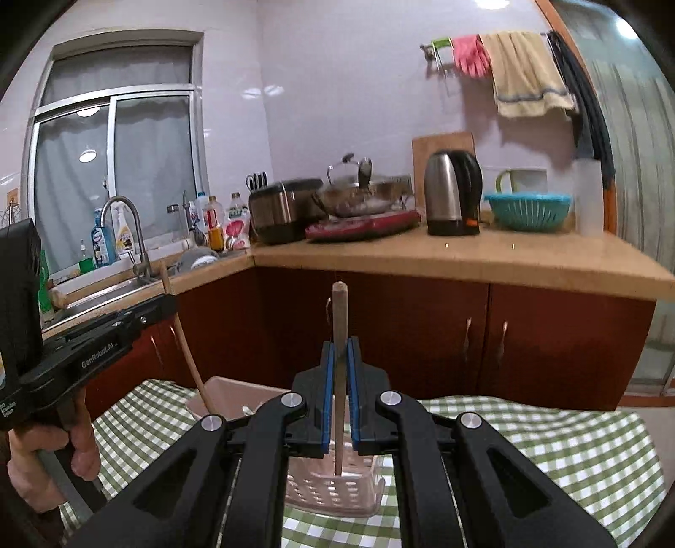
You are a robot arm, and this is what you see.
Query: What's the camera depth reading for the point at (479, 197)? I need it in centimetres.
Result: 51.8
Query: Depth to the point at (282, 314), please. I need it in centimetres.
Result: 83.3
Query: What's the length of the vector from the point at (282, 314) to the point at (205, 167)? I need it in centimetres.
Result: 96.6
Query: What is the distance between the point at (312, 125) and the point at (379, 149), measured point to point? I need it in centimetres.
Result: 43.7
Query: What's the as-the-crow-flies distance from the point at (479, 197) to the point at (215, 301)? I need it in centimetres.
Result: 78.7
